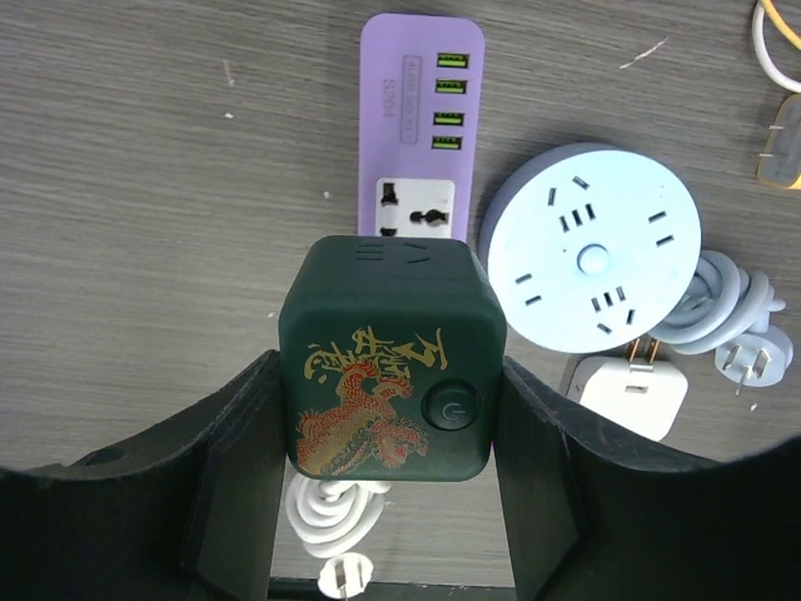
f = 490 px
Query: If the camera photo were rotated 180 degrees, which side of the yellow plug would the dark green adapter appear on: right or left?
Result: right
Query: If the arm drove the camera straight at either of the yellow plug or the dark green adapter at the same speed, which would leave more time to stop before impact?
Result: the yellow plug
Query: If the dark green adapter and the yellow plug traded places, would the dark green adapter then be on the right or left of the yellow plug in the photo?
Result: right
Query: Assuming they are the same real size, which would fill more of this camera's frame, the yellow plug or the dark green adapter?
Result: the dark green adapter
